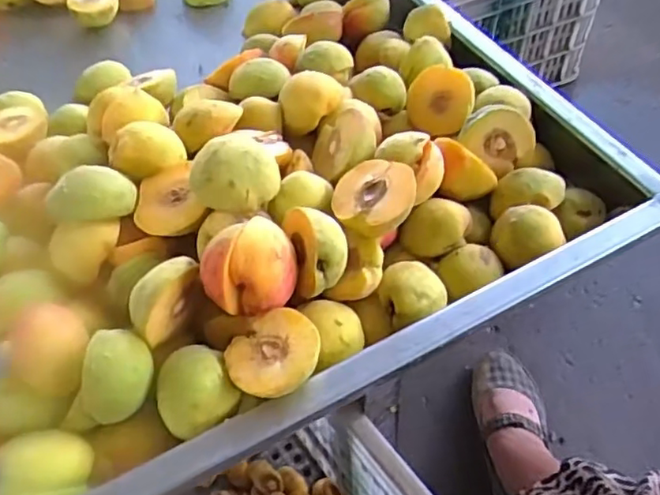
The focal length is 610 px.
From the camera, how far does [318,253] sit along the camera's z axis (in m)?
0.401

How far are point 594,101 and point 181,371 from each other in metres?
1.232

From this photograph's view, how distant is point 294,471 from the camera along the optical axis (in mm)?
803

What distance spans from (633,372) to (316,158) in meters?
0.667

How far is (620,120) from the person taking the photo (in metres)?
1.286

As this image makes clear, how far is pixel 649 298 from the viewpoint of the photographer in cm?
100.6

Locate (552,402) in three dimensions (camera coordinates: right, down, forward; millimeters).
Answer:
(346, 241, 943)

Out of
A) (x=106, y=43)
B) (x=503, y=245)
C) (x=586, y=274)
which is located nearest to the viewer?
(x=503, y=245)

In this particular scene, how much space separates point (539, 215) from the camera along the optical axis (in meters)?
0.462

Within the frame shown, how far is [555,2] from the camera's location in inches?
46.24

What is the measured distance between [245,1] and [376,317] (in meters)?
0.540

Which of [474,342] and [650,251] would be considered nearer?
[474,342]

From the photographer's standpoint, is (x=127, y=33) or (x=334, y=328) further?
(x=127, y=33)

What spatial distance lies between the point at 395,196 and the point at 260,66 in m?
0.221

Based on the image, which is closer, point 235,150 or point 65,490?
point 65,490

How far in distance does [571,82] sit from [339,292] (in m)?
1.159

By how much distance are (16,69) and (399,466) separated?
637 mm

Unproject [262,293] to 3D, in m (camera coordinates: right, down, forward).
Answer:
(-0.043, 0.029, 0.389)

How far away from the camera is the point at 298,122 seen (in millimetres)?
535

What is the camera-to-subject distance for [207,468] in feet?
1.166

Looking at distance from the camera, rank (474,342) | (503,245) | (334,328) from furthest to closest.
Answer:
(474,342)
(503,245)
(334,328)

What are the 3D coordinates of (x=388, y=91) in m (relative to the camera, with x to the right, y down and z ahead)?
(0.055, -0.146, 0.572)

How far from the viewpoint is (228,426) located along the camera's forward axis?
36.6 cm
